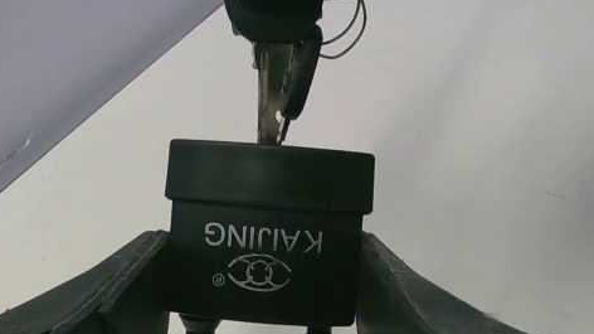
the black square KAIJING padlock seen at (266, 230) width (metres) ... 0.05
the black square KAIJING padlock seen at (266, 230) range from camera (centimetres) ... 13
